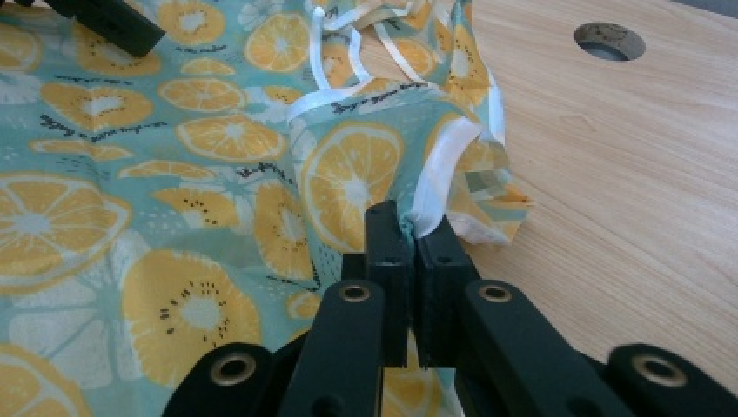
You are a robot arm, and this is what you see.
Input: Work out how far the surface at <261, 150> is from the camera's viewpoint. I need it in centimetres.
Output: 21.7 cm
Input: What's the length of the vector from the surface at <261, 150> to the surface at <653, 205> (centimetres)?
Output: 21.4 cm
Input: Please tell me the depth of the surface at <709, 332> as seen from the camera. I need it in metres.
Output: 0.161 m
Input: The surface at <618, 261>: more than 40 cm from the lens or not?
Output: no
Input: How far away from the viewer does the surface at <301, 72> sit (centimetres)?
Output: 25.7 cm
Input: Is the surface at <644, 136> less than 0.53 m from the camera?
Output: yes
